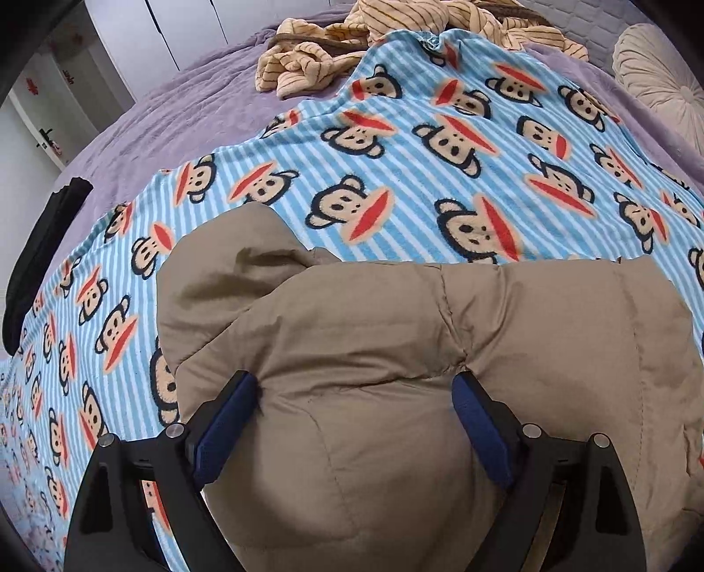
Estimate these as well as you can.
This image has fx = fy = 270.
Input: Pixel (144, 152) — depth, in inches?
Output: Roughly 14.8 in from the viewpoint.
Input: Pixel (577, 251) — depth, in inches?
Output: Roughly 6.8 in from the viewpoint.
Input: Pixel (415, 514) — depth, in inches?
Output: Roughly 3.0 in from the viewpoint.
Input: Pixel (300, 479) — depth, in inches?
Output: Roughly 3.3 in from the viewpoint.
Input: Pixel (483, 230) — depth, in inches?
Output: Roughly 8.1 in from the viewpoint.
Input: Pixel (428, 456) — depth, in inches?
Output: Roughly 3.4 in from the viewpoint.
